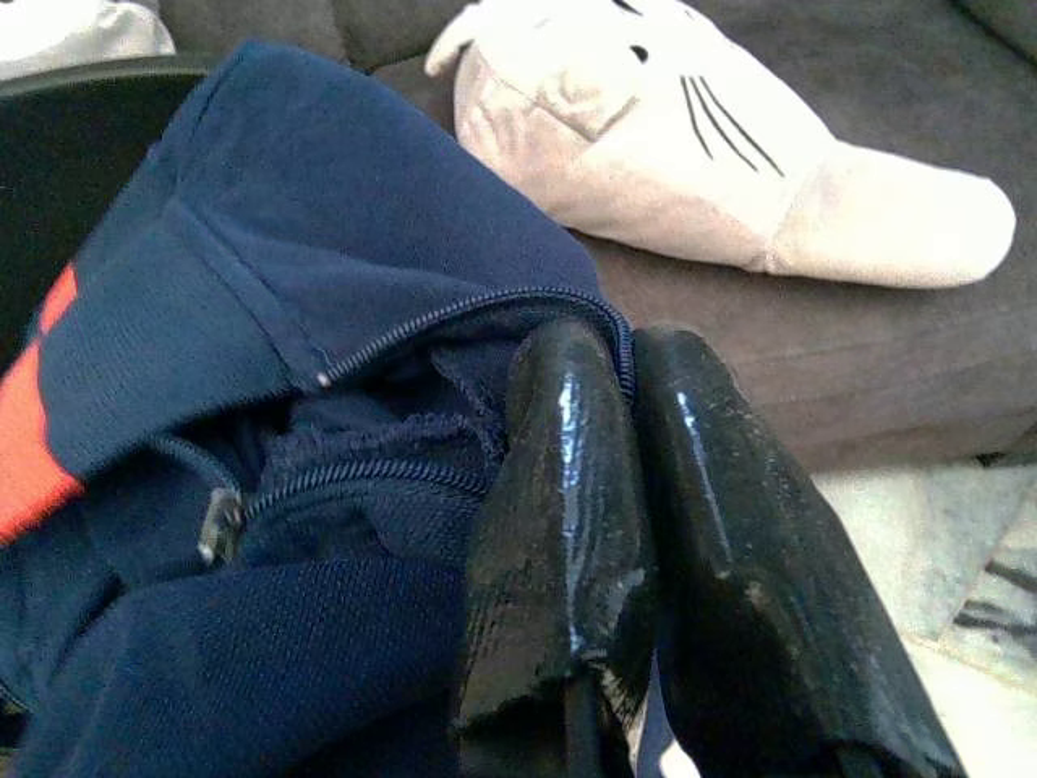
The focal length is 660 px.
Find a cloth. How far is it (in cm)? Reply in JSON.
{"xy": [645, 130], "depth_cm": 43.5}
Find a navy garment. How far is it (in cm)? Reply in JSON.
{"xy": [311, 287], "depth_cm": 12.5}
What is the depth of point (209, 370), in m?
0.121
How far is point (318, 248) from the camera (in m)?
0.137
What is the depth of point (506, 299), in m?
0.100
